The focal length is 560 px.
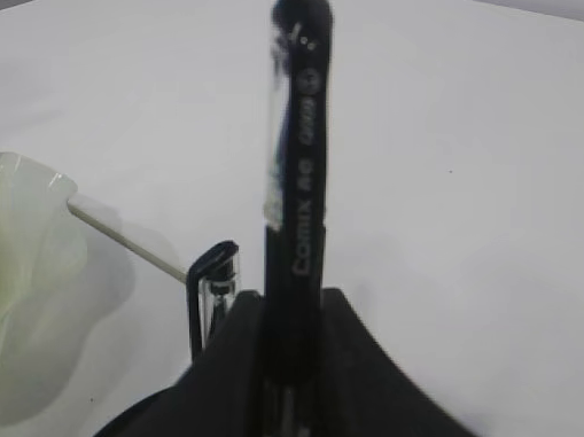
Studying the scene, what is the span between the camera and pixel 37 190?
327 mm

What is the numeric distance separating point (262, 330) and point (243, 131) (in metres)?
0.387

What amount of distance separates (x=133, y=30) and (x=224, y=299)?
612 mm

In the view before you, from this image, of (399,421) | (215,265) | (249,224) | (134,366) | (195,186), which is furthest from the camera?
(195,186)

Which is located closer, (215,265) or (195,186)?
(215,265)

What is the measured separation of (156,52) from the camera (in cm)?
61.8

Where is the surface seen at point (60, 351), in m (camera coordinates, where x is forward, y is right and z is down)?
(0.296, -0.119, 0.068)

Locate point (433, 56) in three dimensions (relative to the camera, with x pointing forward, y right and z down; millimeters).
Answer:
(591, 150, -172)

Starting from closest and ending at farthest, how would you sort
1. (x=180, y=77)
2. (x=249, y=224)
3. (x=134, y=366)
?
(x=134, y=366), (x=249, y=224), (x=180, y=77)

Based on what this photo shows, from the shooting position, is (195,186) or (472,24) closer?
(195,186)

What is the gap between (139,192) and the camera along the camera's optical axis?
16.06 inches

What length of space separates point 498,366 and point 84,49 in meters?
0.544

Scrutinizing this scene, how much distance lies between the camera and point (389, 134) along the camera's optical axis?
18.35 inches

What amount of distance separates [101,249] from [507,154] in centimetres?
30.6

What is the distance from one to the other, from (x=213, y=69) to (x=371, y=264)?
1.064 ft

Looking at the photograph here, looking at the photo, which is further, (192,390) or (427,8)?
(427,8)

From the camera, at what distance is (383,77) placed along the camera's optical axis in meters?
0.556

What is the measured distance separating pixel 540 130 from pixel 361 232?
0.204 metres

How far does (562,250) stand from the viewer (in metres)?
0.349

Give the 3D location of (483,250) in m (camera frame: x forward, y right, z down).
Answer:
(0.351, 0.118, 0.020)

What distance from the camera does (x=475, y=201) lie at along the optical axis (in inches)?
15.37

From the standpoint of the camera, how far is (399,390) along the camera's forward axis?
3.17 inches

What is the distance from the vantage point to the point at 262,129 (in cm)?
47.9
